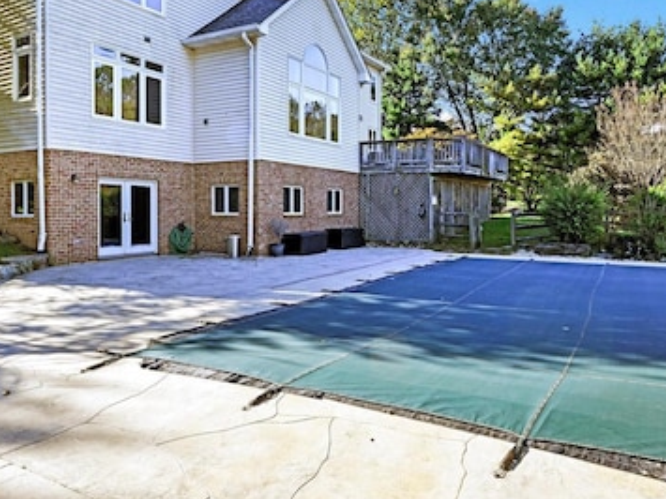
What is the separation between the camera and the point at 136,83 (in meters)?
12.9

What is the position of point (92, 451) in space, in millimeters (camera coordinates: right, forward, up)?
(-1353, 3198, -1133)

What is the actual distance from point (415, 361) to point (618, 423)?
176 cm

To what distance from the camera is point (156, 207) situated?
13.7m

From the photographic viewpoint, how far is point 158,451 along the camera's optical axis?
3.19 m

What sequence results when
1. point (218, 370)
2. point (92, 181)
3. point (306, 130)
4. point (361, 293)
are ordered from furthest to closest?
1. point (306, 130)
2. point (92, 181)
3. point (361, 293)
4. point (218, 370)

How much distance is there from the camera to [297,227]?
15.4 meters

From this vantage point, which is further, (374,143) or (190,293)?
(374,143)

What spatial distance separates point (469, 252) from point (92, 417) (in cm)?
1281

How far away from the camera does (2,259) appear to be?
33.7 ft

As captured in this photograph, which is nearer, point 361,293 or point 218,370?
point 218,370

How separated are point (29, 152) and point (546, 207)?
13638 mm

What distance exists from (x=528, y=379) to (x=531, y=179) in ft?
95.1

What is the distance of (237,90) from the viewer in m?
13.8

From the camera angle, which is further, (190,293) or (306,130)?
(306,130)

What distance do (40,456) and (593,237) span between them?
15091 mm

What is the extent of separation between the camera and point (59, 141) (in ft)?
37.1

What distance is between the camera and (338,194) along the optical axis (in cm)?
1738

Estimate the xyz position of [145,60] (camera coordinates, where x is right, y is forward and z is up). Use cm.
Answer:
(-460, 1309, 469)

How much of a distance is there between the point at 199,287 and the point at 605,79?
2578cm

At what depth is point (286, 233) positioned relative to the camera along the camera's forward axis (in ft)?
47.4

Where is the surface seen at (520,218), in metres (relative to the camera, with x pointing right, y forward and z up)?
(7.11, 19.53, 1.20)

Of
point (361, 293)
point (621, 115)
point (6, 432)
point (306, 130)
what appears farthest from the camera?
point (621, 115)
